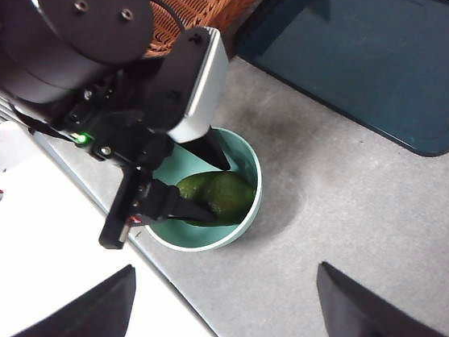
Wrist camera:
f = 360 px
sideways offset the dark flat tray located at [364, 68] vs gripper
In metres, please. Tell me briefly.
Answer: Estimate: 0.141 meters to the right.
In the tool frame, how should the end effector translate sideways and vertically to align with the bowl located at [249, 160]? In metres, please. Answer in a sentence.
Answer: It's 0.021 meters to the right and 0.026 meters down.
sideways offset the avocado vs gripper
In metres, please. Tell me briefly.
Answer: Estimate: 0.009 meters to the left.
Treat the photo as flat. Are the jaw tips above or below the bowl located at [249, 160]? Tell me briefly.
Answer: The jaw tips appear below the bowl located at [249, 160] in the photo.
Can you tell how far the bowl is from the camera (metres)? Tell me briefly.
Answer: Roughly 0.334 meters from the viewpoint.
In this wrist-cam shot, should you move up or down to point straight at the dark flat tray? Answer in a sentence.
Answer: Head up to aim at the dark flat tray.
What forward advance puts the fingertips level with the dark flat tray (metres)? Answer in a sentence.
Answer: The dark flat tray is 0.287 meters ahead.
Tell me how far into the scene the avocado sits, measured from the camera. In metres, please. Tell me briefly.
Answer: Approximately 0.321 meters.
